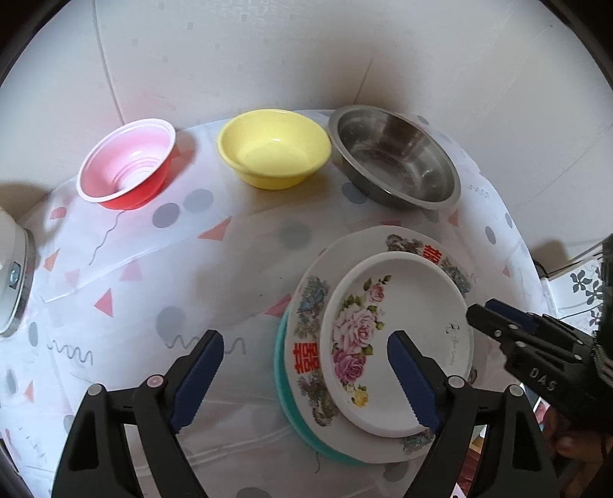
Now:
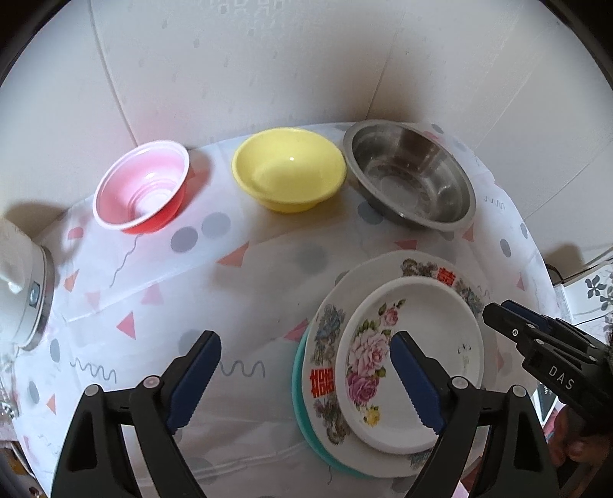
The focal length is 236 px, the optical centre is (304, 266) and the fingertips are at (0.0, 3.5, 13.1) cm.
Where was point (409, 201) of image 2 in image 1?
[393, 184]
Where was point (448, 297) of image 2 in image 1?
[435, 275]
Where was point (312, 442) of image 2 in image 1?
[297, 425]
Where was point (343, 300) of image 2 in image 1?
[327, 273]
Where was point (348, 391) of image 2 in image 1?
[334, 369]
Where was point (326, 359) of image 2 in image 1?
[310, 333]
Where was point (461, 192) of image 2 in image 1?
[446, 175]
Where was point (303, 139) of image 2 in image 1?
[289, 120]
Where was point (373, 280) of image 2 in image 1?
[357, 254]
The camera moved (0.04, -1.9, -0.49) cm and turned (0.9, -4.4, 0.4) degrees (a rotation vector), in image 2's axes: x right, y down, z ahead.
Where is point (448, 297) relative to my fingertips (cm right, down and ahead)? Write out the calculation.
Match in image 1: (435, 275)
Lens distortion: too large to triangulate
Estimated depth ~ 19.4 cm
Right of the camera ~ 13.8 cm
Down from the camera ~ 2.9 cm
Offset = (right, down, depth) - fingertips = (13.8, 2.9, 19.4) - (0.0, 3.5, 13.1) = (13.8, -0.6, 6.3) cm
If I closed now, would that point be between the fingertips? no
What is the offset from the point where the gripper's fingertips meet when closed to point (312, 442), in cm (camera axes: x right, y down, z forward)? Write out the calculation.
Match in image 1: (297, 425)
Lens distortion: too large to triangulate
Estimated depth ~ 14.9 cm
Right of the camera ~ 0.6 cm
Down from the camera ~ 13.9 cm
Offset = (right, down, depth) - fingertips = (0.6, 13.9, 14.9) - (0.0, 3.5, 13.1) = (0.6, 10.4, 1.8) cm
If I closed now, would that point be between the fingertips? no
